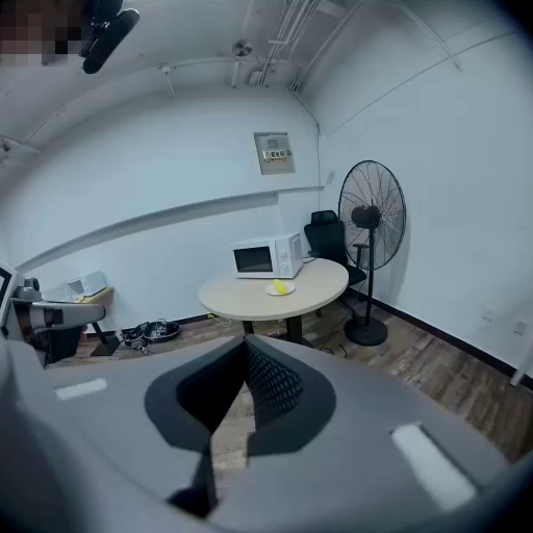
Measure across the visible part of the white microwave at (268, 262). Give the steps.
True span ≈ 24.8 cm
Endpoints: (265, 237), (270, 277)
Apparent span = sqrt((270 - 265)^2 + (277 - 237)^2) = 40 px
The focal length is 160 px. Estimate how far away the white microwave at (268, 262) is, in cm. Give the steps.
Depth = focal length * true span / apparent span = 160 * 24.8 / 40 = 99.2 cm
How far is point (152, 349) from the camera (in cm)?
152.2
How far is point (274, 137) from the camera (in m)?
1.670
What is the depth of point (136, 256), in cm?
179.3
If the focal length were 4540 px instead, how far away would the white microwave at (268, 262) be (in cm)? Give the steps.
Depth = focal length * true span / apparent span = 4540 * 24.8 / 40 = 2814.8 cm
